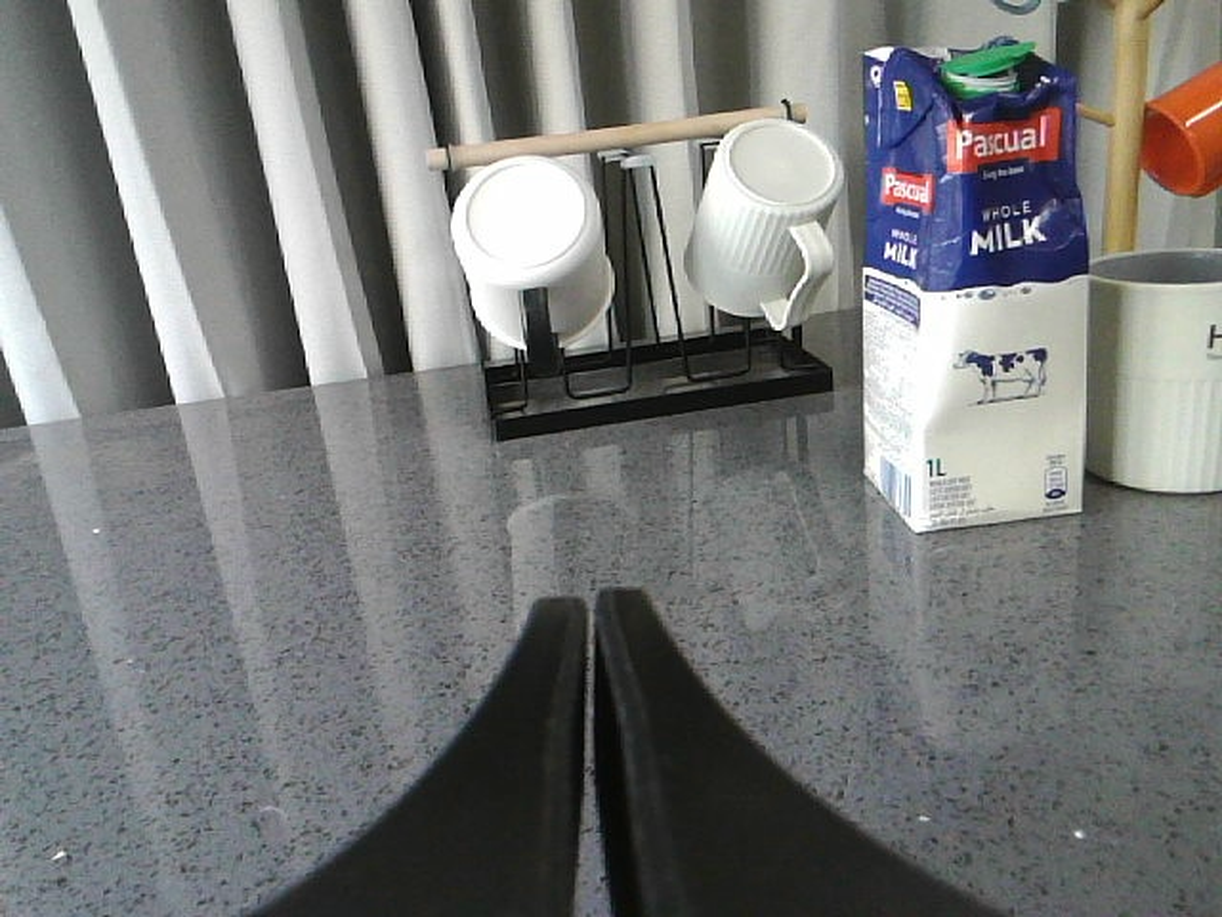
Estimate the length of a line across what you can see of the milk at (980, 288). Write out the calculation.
Physical size ≈ 9.4 cm
Edge pixels: (863, 288), (1087, 288)
Apparent size = 1087 − 863 = 224 px
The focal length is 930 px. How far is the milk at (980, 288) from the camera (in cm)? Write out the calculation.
Distance = focal length × physical size / apparent size = 930 × 9.4 / 224 = 39.0 cm
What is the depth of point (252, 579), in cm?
46.0
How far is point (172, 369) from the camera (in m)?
0.76
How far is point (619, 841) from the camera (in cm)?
7.9
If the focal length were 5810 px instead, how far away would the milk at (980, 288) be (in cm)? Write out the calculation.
Distance = focal length × physical size / apparent size = 5810 × 9.4 / 224 = 243.8 cm
